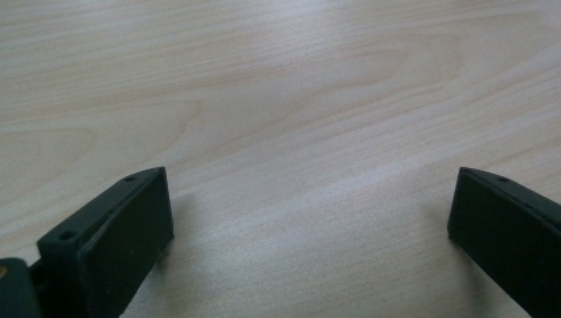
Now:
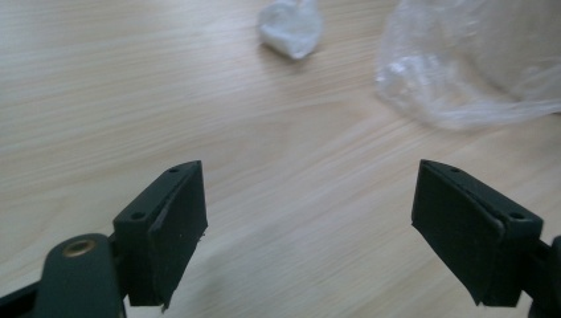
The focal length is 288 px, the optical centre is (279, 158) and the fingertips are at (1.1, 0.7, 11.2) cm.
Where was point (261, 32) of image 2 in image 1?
out of view
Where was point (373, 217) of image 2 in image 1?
out of view
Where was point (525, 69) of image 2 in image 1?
out of view
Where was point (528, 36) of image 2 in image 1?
out of view
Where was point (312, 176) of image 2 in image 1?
[502, 104]
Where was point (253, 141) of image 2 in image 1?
[417, 54]
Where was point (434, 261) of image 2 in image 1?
out of view
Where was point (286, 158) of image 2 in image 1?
[463, 78]
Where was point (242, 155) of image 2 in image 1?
[405, 70]
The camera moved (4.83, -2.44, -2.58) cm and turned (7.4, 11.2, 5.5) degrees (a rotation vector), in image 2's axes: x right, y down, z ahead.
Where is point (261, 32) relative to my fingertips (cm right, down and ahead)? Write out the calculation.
In image 1: out of view, so can't triangulate
Estimated depth: about 21.7 cm
Right of the camera = (x - centre x) * depth / focal length = (261 - 279) * 21.7 / 288 = -1.4 cm
Down from the camera = (y - centre y) * depth / focal length = (32 - 158) * 21.7 / 288 = -9.5 cm
Offset = (right, down, depth) - fingertips = (-1.4, -9.5, 21.7) - (1.1, 0.7, 11.2) = (-2.5, -10.2, 10.5) cm
Between the fingers? no
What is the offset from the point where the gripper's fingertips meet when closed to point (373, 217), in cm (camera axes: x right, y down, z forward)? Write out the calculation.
In image 1: out of view, so can't triangulate
Estimated depth: about 15.4 cm
Right of the camera = (x - centre x) * depth / focal length = (373 - 279) * 15.4 / 288 = 5.0 cm
Down from the camera = (y - centre y) * depth / focal length = (217 - 158) * 15.4 / 288 = 3.2 cm
Offset = (right, down, depth) - fingertips = (5.0, 3.2, 15.4) - (1.1, 0.7, 11.2) = (3.9, 2.5, 4.2) cm
Between the fingers? no
